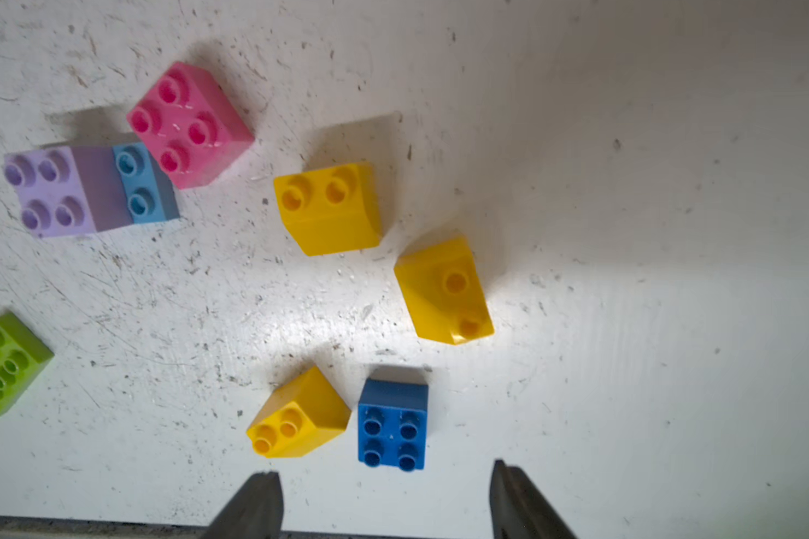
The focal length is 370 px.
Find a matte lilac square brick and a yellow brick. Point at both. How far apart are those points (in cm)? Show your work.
Matte lilac square brick: at (66, 182), depth ≈ 14.4 cm
Yellow brick: at (325, 201), depth ≈ 12.8 cm
Offset across the image ≈ 10.4 cm
Depth offset = 14.4 - 12.8 = 1.6 cm
Straight-line distance = √(offset across the image² + depth offset²) = √(10.4² + 1.6²) = 10.5 cm
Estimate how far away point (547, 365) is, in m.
0.169
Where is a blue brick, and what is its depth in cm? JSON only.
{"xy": [391, 410], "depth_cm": 16.5}
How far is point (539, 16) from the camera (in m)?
0.132
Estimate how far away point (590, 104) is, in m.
0.137
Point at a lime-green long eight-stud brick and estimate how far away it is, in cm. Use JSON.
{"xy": [5, 360], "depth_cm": 19.6}
